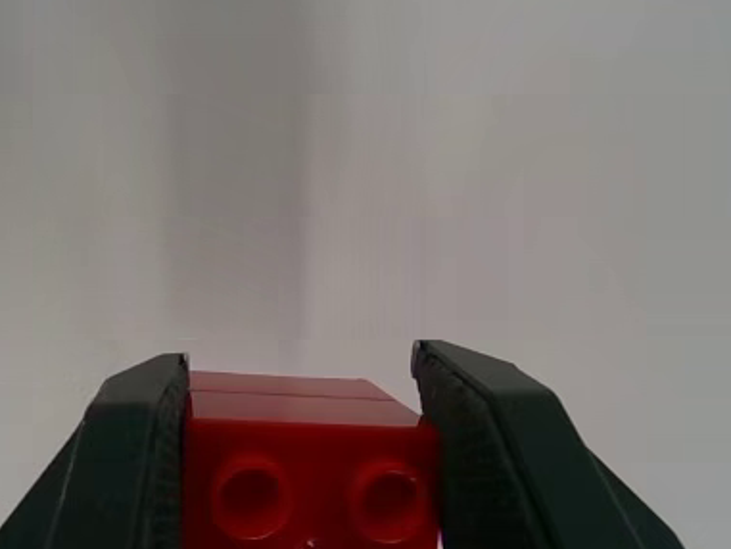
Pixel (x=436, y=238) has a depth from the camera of 7.0 in.
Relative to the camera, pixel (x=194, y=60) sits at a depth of 6.8 in.
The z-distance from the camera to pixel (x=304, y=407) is 3.7 in.
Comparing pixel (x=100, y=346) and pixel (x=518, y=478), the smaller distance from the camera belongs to pixel (x=518, y=478).
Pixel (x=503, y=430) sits 2.8 in from the camera.
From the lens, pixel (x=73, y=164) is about 6.4 in away.
